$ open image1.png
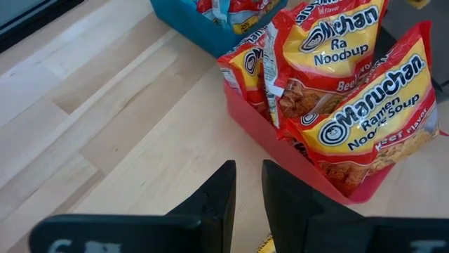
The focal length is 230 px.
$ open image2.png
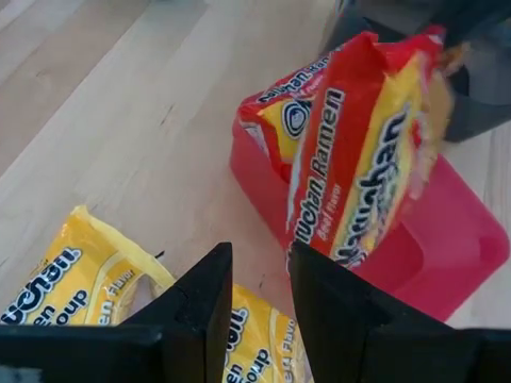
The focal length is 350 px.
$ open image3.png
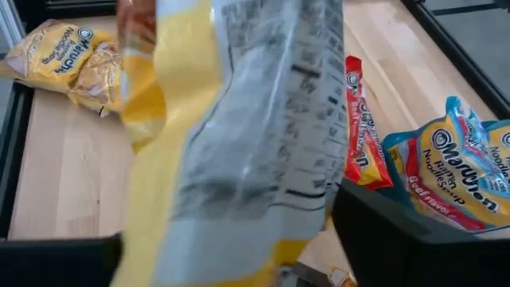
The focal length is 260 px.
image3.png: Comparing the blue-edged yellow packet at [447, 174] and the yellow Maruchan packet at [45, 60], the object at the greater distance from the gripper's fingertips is the yellow Maruchan packet.
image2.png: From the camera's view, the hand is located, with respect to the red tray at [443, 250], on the left.
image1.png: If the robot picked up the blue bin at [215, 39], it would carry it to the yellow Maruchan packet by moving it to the right in the frame.
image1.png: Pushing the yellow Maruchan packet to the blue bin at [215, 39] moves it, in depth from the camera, farther
